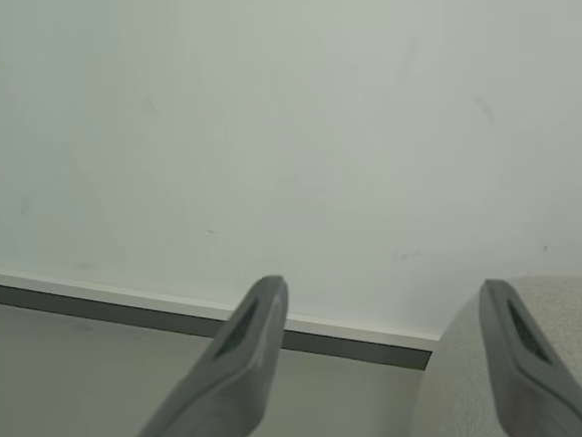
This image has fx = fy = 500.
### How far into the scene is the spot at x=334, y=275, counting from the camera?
Somewhere near 745 mm.

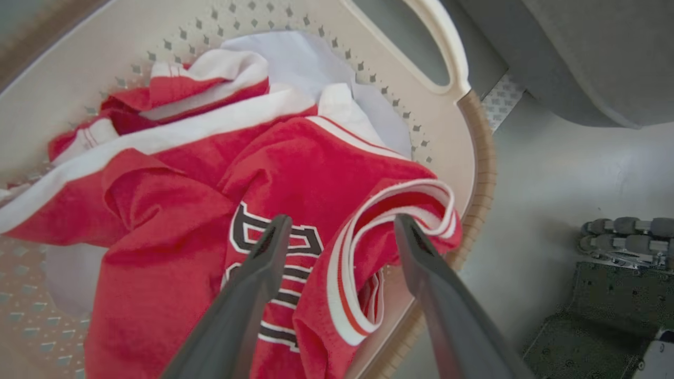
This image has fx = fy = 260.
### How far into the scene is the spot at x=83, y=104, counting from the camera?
Somewhere near 158 mm.

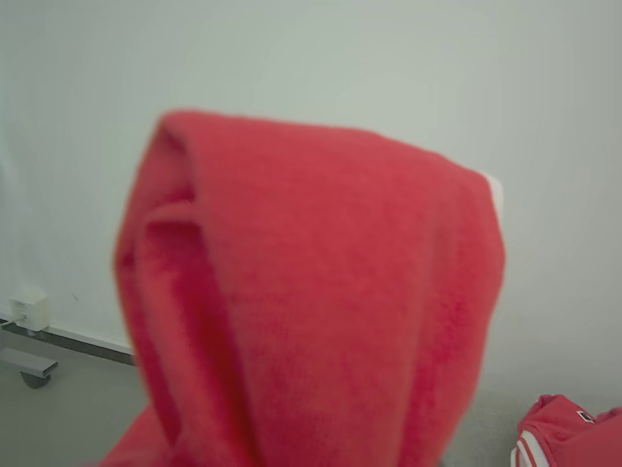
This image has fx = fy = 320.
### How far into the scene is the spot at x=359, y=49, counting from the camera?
Somewhere near 547 mm.

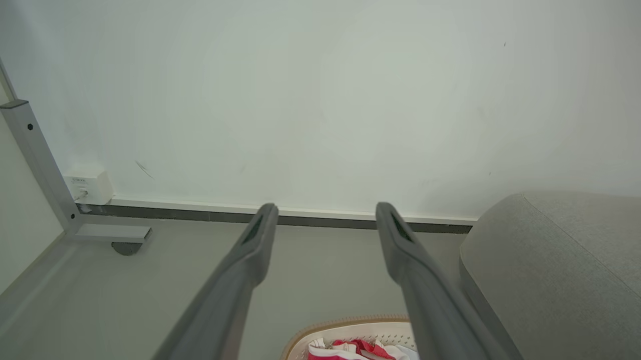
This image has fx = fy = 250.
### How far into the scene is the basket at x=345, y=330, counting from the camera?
Somewhere near 427 mm.

